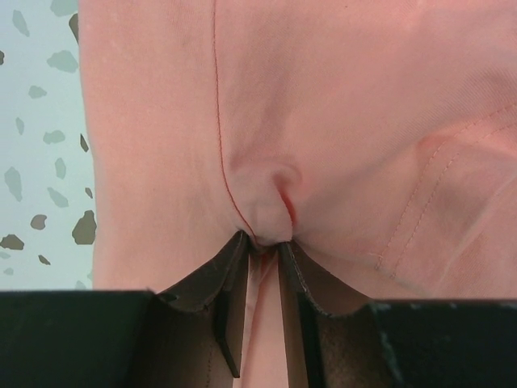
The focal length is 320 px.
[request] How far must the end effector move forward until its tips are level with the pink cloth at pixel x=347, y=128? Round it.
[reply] Roughly 0.02 m
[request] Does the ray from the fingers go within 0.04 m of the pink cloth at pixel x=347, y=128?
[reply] No
